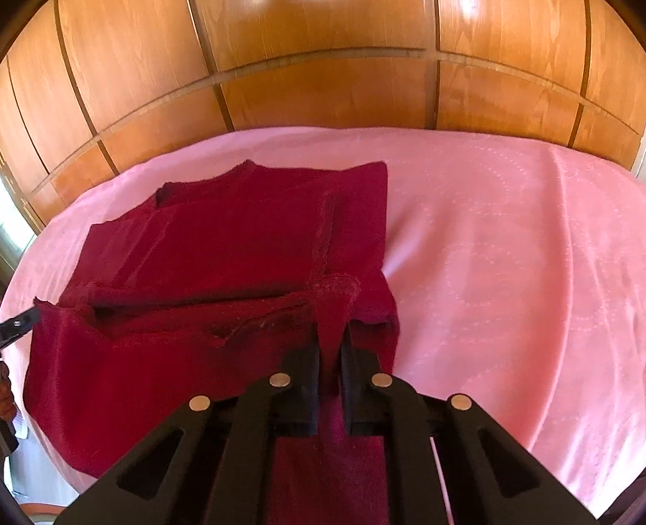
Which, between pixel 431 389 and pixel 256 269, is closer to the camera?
pixel 431 389

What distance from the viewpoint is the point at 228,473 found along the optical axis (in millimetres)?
39

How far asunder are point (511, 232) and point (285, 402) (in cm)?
24.2

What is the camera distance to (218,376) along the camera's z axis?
5.60 inches

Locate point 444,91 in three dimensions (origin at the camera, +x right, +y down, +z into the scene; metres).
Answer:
(0.205, -0.290, 0.332)

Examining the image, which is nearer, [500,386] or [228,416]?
[228,416]

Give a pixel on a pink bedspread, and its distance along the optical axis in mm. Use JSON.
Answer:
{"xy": [515, 259], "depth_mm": 180}

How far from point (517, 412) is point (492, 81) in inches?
18.62

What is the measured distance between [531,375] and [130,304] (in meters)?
0.337

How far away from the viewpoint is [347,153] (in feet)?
1.047

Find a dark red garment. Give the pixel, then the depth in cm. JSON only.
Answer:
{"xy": [243, 247], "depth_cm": 20.9}

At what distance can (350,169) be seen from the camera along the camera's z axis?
24.4 cm

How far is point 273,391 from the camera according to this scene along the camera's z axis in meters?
0.070

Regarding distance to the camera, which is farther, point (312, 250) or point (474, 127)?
point (474, 127)

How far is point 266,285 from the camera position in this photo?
178 millimetres

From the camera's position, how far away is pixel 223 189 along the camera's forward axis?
28.0 cm

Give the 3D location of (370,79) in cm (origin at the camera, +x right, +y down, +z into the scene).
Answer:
(7.7, -30.1, 34.1)

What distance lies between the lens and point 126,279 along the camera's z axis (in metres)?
0.210

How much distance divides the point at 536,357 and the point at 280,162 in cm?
35.4
